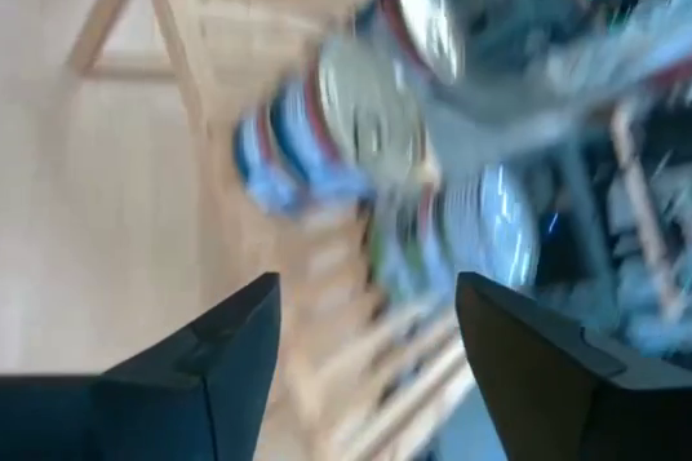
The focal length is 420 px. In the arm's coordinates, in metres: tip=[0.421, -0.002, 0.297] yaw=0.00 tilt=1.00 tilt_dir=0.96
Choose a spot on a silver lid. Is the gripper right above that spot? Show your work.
Silver lid: at (435, 36)
Spot straight below the gripper: (80, 368)
Offset right in the image ≈ 0.130 m
Offset up in the image ≈ 0.224 m
Image right, in the arm's axes = (cos(yaw), sin(yaw)) = (cos(0.00), sin(0.00)) = (1.000, 0.000)
Image up, in the arm's axes = (-sin(yaw), cos(yaw)) = (0.000, 1.000)
Move = offset right * image right + offset up * image up = 0.130 * (1.000, 0.000) + 0.224 * (0.000, 1.000) = (0.130, 0.224) m
Target = tip + move = (0.421, -0.002) + (0.130, 0.224) = (0.551, 0.222) m
Distance to move = sqrt(0.130^2 + 0.224^2) = 0.259 m
Lined up (within 0.02 m)? 0.259 >= 0.02, so no
